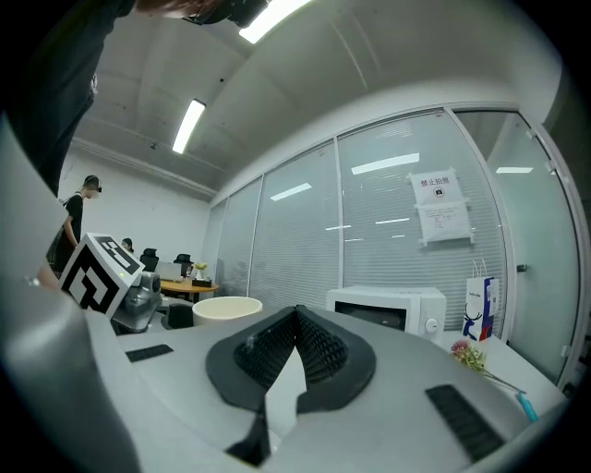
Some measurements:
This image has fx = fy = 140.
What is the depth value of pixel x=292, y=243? 1236mm
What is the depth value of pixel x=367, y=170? 932mm
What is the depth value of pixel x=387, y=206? 802mm
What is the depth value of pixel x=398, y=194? 767mm
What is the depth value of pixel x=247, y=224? 1788mm
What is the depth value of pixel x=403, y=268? 680mm
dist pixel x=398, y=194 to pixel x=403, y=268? 466mm
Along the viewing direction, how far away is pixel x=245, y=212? 1903mm
